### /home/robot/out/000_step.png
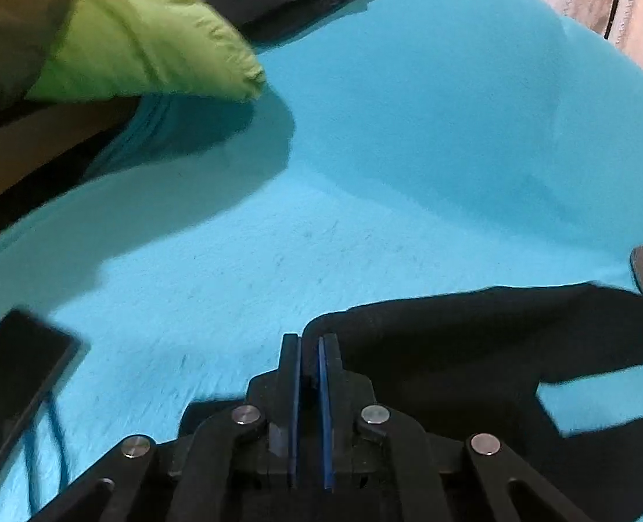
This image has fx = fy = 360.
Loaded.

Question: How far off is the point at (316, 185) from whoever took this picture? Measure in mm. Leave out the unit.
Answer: 549

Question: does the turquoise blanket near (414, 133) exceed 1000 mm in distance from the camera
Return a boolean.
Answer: False

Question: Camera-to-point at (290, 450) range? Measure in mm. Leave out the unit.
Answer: 70

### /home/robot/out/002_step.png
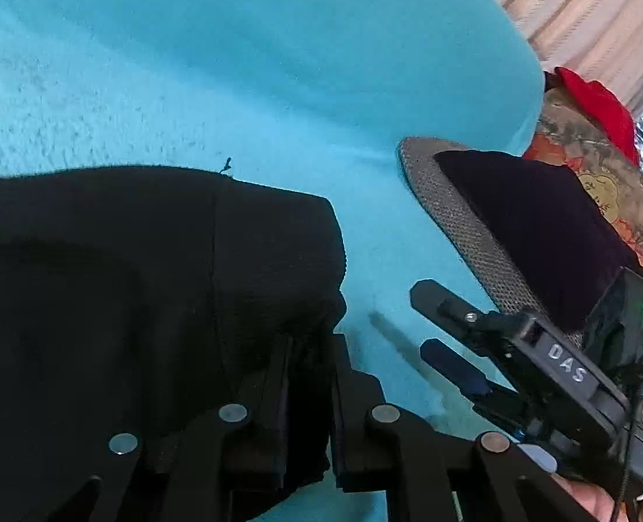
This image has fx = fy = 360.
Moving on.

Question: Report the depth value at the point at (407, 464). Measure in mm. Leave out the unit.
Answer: 62

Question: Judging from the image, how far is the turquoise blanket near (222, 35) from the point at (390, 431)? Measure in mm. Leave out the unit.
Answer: 554

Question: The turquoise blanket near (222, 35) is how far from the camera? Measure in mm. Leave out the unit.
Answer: 446

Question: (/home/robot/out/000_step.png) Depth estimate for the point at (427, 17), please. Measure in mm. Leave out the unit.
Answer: 461

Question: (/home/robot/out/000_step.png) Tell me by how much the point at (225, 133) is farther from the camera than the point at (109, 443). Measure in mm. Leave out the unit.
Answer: 370

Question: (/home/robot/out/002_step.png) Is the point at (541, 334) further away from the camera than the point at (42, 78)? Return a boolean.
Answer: False

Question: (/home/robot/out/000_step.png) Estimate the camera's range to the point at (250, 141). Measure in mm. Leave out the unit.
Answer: 541

